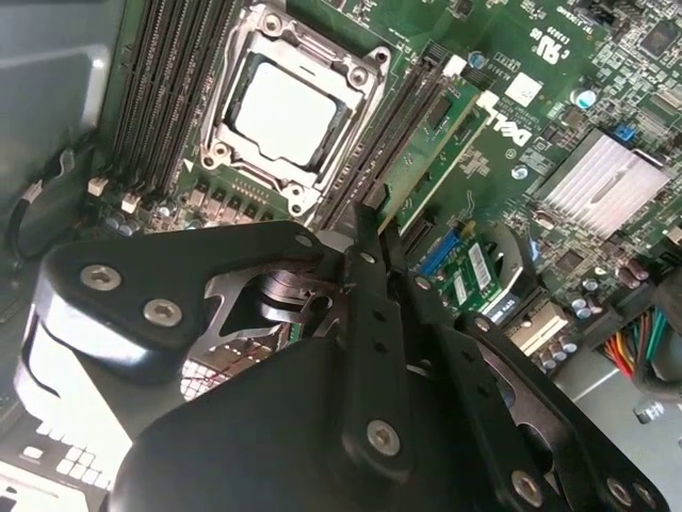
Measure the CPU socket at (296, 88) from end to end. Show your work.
Physical size ~ 8.2 cm
Endpoints: (262, 183), (317, 33)
Size in the image = sqrt((317 - 262)**2 + (183 - 33)**2) = 160 px
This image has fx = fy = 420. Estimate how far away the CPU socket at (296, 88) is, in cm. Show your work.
Distance = focal length * physical size / size in the image = 420 * 8.2 / 160 = 21.5 cm
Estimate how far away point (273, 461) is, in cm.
6.2
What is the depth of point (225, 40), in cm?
20.3
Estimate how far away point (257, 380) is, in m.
0.074
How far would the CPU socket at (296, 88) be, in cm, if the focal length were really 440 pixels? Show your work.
Distance = focal length * physical size / size in the image = 440 * 8.2 / 160 = 22.5 cm
